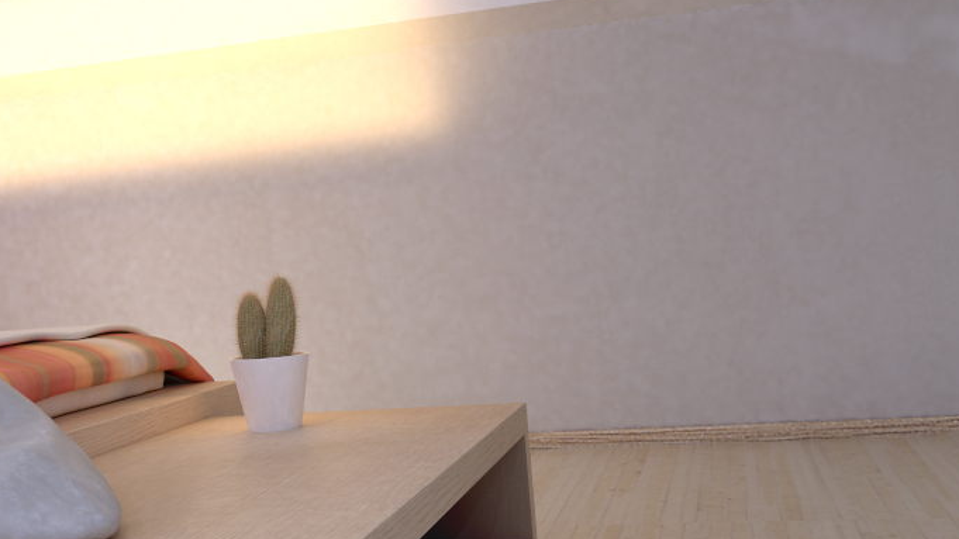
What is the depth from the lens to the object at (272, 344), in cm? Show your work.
Edges: (252, 292), (284, 430)
Real size parallel to the image plane ≈ 25.6 cm
Size in pixels = √((284 - 252)² + (430 - 292)²) = 142 px
Focal length ≈ 1250 px
Depth = focal length × real size / size in pixels = 1250 × 25.6 / 142 = 225.4 cm
